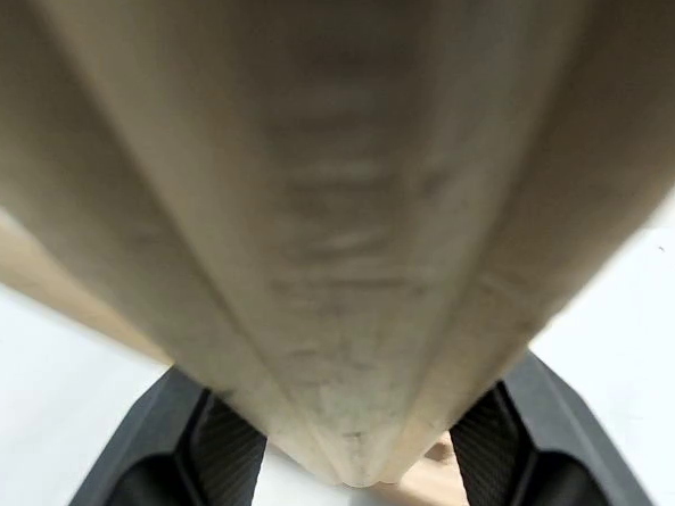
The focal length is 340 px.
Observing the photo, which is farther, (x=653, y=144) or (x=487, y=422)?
(x=487, y=422)

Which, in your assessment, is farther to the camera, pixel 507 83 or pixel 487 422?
pixel 487 422

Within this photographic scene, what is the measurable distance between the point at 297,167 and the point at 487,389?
5.2cm

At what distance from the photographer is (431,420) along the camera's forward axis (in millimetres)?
67

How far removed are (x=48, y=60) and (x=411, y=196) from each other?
40 millimetres

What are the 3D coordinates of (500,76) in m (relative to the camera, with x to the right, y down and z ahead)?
(0.016, -0.018, 0.035)

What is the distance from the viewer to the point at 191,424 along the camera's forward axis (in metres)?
0.057

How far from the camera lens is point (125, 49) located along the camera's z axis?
3.7cm

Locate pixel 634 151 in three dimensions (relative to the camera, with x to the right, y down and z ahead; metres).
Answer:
(0.032, -0.011, 0.037)

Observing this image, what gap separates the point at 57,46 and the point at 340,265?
3.7 centimetres

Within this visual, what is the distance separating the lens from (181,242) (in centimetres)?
4.5

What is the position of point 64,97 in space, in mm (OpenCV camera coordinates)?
(-28, -16, 37)

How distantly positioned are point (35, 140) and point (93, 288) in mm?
20

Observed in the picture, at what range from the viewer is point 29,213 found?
1.68 inches

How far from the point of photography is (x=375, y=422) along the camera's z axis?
0.218ft

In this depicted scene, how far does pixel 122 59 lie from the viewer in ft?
0.120

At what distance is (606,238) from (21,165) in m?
0.070

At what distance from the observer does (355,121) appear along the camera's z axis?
3.7cm

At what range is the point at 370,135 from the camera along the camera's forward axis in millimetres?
38

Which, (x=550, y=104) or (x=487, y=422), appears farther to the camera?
(x=487, y=422)

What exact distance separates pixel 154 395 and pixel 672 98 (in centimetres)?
8.3
